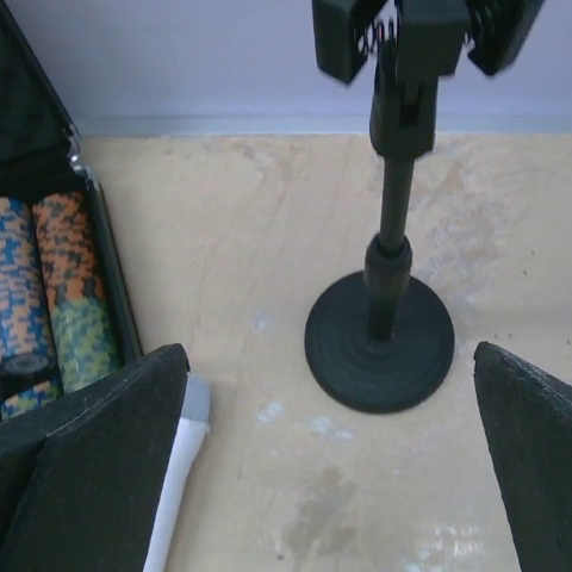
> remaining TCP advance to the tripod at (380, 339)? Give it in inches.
5.7 in
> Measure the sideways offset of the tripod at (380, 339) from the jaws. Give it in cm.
right: 3.6 cm
